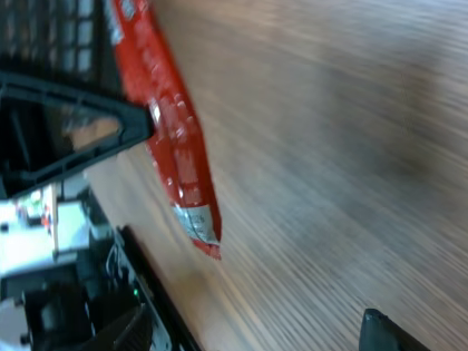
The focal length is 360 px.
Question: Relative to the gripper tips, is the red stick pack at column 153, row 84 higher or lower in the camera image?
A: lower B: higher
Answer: B

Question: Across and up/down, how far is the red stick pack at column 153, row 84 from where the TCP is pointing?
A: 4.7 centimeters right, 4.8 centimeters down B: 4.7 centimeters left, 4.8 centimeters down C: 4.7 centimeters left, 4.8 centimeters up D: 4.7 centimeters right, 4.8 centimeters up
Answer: C

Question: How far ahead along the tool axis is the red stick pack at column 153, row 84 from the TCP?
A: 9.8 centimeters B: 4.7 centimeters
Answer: A

